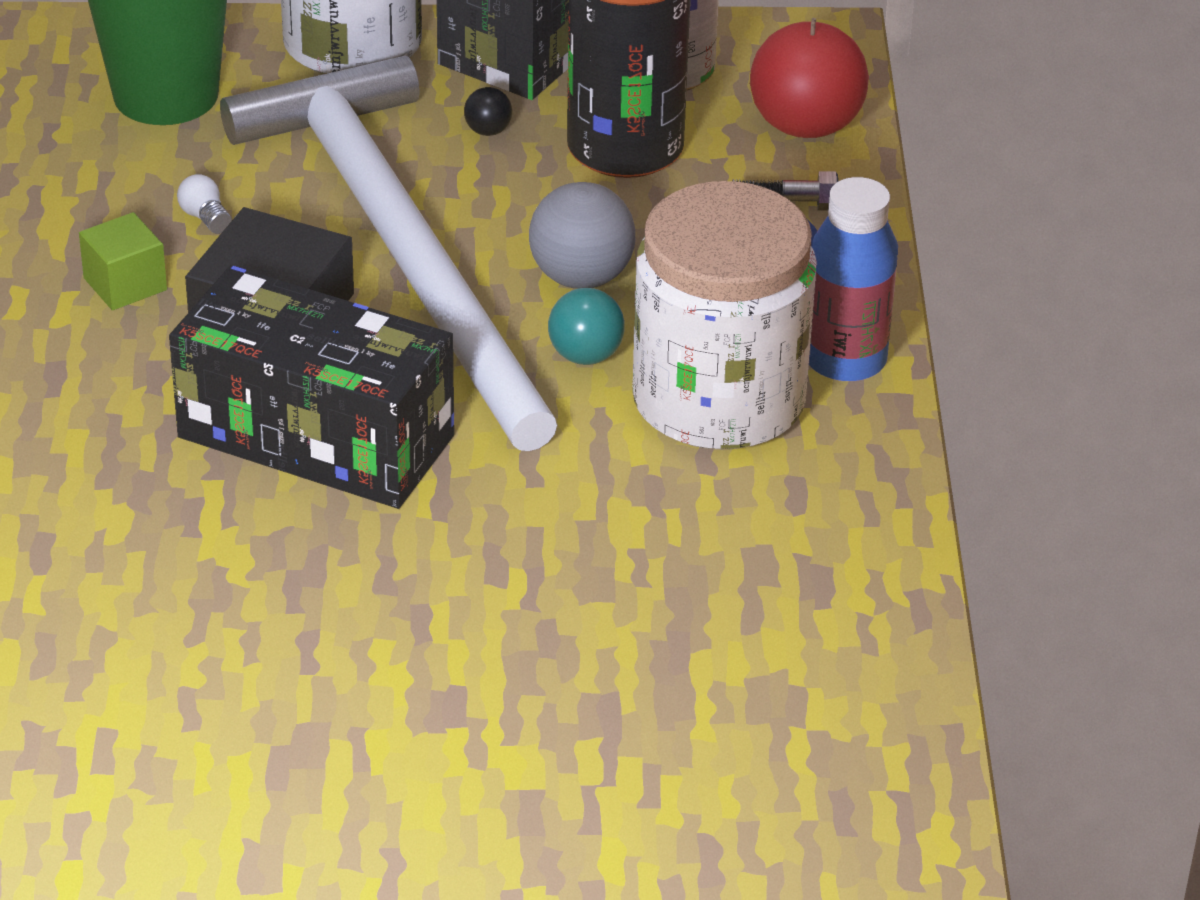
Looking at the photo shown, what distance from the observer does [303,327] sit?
5.336 ft

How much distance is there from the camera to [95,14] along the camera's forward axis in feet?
5.998

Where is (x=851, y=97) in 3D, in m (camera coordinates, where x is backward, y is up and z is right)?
(-1.838, 0.196, 0.140)

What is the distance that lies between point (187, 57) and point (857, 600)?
1.709 ft

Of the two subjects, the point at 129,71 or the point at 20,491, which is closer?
the point at 20,491

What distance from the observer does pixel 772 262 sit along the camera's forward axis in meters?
1.604

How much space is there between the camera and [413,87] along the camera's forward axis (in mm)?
1872

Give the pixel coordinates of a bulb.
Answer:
(203,202)

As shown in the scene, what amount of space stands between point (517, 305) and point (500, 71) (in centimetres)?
19.9

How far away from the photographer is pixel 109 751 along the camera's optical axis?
1503 mm

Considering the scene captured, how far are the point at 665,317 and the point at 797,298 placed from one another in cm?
6.5

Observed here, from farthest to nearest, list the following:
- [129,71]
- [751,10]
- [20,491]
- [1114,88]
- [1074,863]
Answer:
[1114,88] → [1074,863] → [751,10] → [129,71] → [20,491]

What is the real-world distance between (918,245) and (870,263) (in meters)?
1.622

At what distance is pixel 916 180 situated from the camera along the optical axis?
3.352 m

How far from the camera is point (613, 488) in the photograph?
1644mm

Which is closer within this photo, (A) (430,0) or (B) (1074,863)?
(B) (1074,863)

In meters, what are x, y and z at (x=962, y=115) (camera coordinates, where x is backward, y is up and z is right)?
(-3.439, 0.349, 0.378)

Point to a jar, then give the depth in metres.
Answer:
[723,315], 1.603 metres

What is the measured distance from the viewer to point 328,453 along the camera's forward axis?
5.332ft
